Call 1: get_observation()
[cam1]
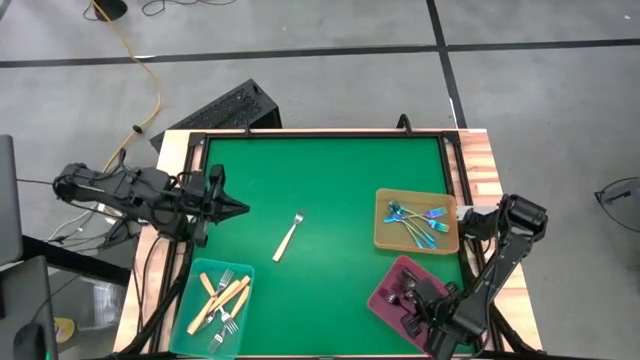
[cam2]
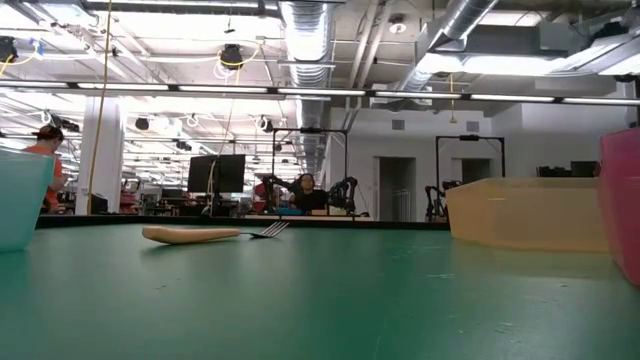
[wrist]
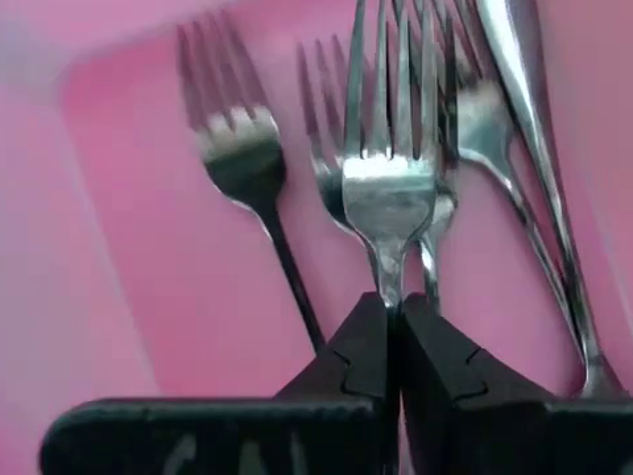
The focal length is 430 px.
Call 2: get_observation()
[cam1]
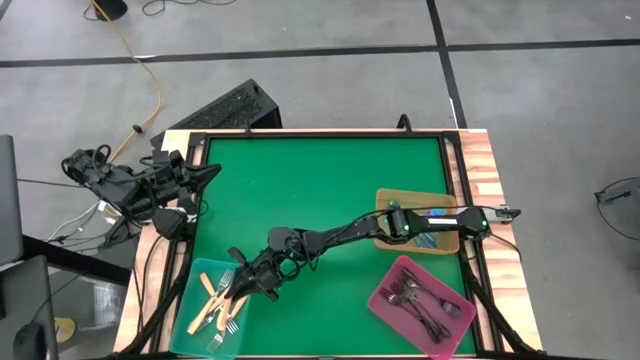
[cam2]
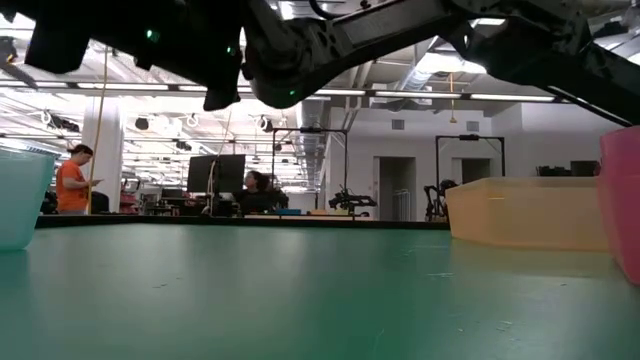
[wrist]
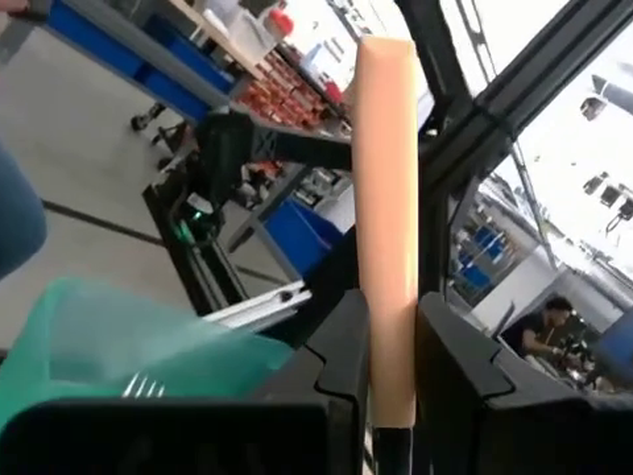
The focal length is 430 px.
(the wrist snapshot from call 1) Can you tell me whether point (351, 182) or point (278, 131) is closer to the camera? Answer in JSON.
{"answer": "point (351, 182)"}
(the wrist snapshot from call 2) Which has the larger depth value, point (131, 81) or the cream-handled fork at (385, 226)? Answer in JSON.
{"answer": "point (131, 81)"}
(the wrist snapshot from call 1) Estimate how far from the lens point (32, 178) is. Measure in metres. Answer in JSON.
{"answer_m": 0.170}
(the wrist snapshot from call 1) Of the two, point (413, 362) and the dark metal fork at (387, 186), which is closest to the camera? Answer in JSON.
{"answer": "point (413, 362)"}
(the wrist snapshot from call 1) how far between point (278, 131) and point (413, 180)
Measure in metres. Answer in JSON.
{"answer_m": 0.061}
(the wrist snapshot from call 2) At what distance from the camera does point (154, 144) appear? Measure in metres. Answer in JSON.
{"answer_m": 3.044}
